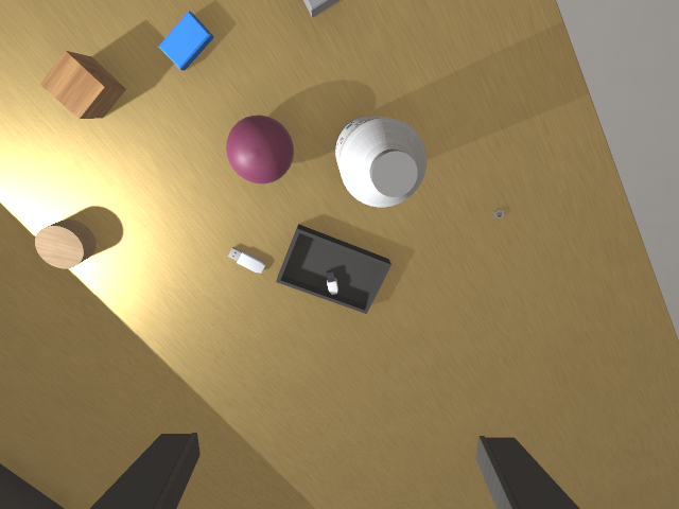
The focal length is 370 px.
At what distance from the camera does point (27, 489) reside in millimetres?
542

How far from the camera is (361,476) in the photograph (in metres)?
0.571

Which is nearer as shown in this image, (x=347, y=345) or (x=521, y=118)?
(x=521, y=118)

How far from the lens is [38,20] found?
0.342 m

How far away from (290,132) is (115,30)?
0.598 feet

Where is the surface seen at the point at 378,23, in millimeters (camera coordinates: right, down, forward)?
(37, -219, 354)

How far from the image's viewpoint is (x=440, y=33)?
0.359 meters

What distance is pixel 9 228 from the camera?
0.410 metres

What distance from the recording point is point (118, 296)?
0.445 m

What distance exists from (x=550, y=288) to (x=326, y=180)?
0.310 m

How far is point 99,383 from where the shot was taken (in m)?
0.489

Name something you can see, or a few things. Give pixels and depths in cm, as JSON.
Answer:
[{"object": "plug", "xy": [332, 282], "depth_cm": 43.5}, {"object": "tray", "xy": [345, 264], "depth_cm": 43.9}, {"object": "bottle", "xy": [386, 167], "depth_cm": 24.2}, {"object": "cylinder", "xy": [65, 243], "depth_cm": 39.4}, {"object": "cube", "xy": [83, 86], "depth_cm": 32.8}, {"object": "ball", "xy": [260, 148], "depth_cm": 33.0}]

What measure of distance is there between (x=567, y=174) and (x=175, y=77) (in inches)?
16.70

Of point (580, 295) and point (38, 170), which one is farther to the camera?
point (580, 295)

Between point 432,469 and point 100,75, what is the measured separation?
652 millimetres

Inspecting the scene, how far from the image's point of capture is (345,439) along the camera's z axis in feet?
1.778

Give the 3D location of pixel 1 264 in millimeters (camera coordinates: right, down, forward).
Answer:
(-385, 11, 425)

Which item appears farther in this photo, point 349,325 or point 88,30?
point 349,325
